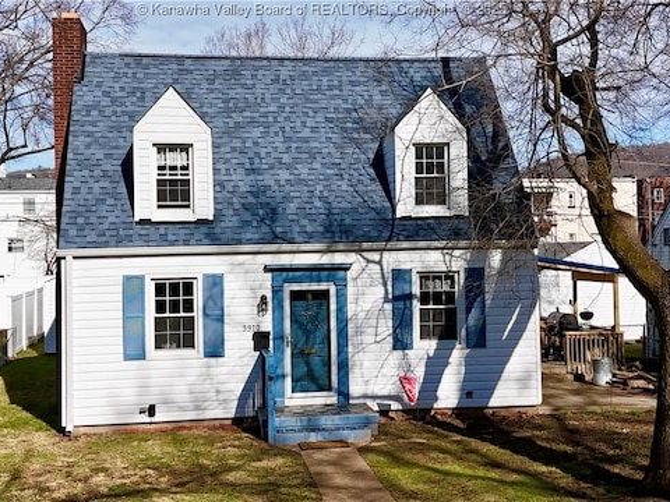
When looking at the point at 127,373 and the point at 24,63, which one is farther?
the point at 24,63

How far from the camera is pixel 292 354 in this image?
1463 centimetres

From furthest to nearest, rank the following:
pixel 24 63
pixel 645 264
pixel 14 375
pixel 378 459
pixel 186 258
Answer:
pixel 24 63, pixel 14 375, pixel 186 258, pixel 378 459, pixel 645 264

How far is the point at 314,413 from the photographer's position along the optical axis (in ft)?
44.9

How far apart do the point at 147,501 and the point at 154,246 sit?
5.37m

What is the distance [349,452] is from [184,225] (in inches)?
208

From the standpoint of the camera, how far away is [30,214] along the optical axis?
4805 centimetres

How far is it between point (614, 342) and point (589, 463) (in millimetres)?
9332

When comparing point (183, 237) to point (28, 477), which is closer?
point (28, 477)

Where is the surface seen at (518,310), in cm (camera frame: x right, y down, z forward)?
(363, 117, 1505)

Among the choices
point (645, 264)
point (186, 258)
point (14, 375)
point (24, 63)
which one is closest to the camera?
point (645, 264)

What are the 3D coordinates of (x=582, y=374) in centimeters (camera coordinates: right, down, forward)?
(638, 318, 1961)

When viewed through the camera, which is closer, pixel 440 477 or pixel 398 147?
pixel 440 477

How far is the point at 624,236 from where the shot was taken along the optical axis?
10238mm

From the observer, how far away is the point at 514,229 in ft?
48.8

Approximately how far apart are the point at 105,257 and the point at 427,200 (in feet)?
21.0

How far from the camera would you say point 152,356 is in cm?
1391

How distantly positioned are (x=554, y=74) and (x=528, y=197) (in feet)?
16.6

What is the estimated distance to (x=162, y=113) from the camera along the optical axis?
14.4 meters

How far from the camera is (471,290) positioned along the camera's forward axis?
14958mm

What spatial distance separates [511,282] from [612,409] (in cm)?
348

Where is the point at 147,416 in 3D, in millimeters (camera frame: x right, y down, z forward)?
(-3472, 3059, 13930)

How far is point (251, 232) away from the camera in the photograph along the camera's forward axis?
14.5m
